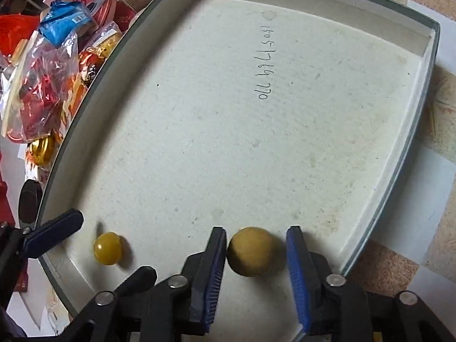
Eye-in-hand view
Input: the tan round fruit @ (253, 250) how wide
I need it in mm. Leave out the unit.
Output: 22
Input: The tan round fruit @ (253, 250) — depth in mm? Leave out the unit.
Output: 107
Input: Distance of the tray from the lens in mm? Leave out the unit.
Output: 151
